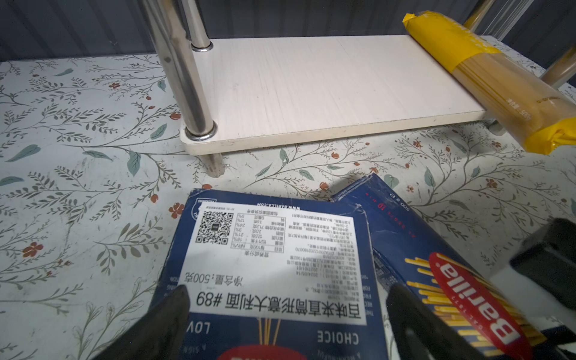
1. How far forward is the wide box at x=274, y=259, measured from the fingertips along where the gripper points?
Around 0.036 metres forward.
2. Give the lateral move that would center the gripper on the wide box.
Just about 0.008 metres to the left.
